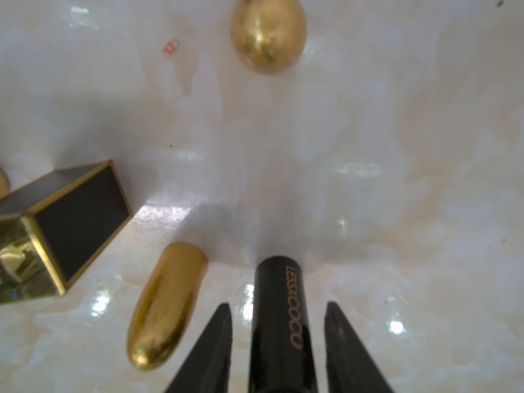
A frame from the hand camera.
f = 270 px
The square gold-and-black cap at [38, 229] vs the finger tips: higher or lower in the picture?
Higher.
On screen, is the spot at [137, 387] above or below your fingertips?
Below.
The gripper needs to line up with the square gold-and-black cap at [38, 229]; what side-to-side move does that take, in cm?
5.9 centimeters to the left.
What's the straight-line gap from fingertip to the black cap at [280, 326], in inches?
0.5 inches.
